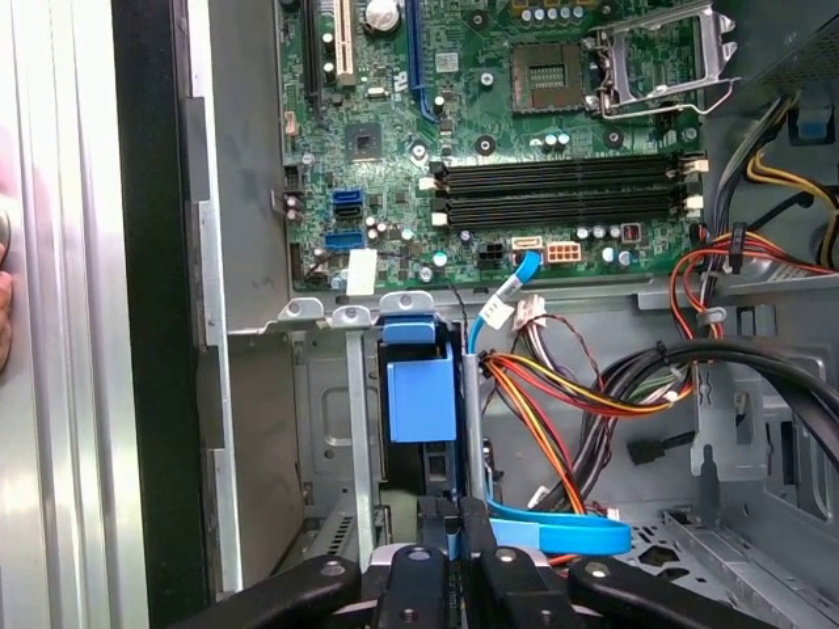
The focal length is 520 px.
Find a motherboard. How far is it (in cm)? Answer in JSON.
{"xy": [452, 144], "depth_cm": 30.5}
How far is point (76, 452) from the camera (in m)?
0.33
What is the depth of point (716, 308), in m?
0.27
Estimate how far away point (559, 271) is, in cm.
30.4
